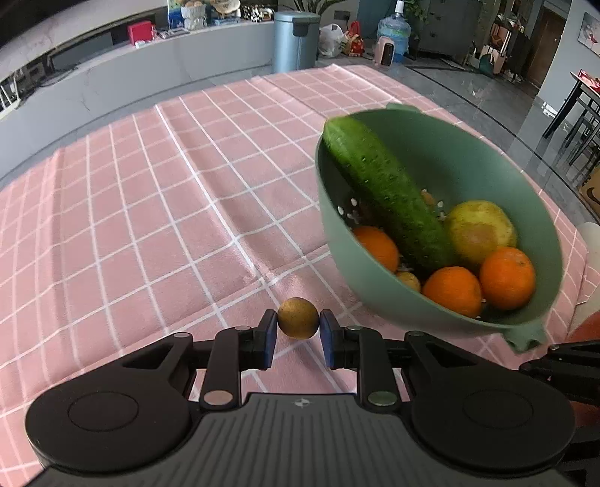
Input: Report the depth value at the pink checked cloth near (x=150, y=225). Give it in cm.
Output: 21.9cm
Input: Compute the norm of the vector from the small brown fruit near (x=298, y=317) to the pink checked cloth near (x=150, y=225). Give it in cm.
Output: 16.0cm
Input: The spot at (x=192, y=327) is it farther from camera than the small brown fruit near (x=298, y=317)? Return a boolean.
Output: True
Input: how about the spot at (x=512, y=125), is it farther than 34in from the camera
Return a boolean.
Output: True
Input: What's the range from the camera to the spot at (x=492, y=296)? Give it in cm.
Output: 15.2cm
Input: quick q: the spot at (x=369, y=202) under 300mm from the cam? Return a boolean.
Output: True
